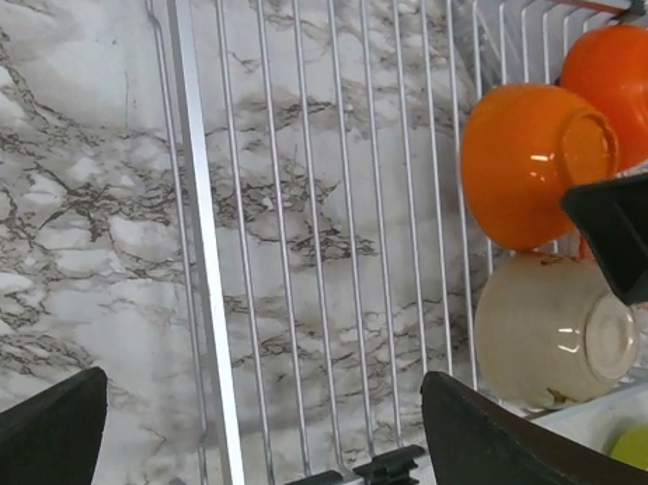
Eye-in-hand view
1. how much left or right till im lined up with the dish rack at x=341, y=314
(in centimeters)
4.4 cm to the right
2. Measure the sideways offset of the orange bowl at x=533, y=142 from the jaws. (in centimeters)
15.9 cm to the right
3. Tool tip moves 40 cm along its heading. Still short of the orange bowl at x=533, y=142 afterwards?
No
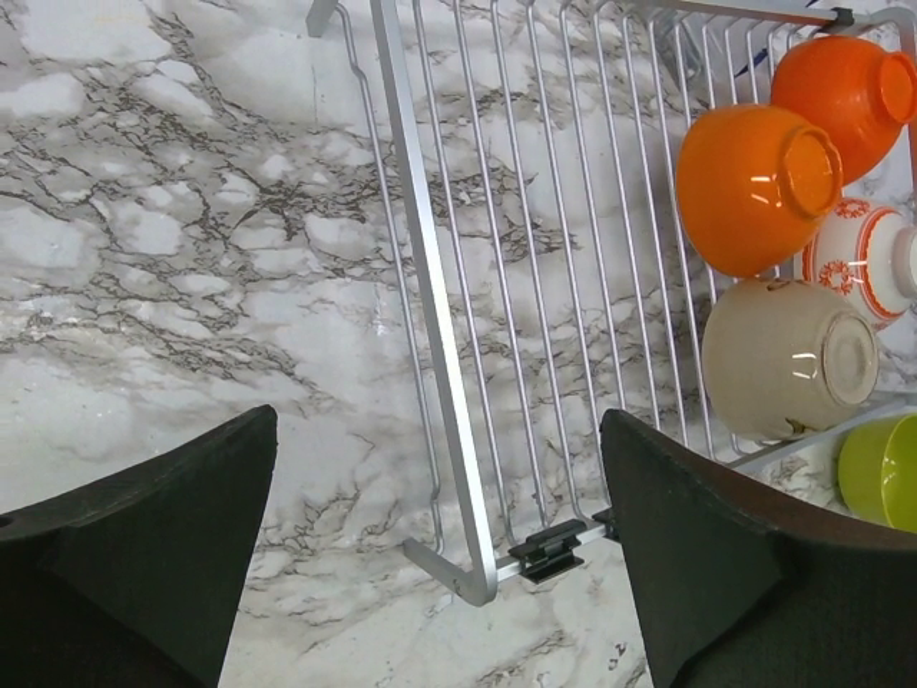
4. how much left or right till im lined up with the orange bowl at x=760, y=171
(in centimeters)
18.5 cm to the right
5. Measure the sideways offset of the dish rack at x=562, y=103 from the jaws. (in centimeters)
7.5 cm to the right
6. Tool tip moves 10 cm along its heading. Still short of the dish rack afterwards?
Yes
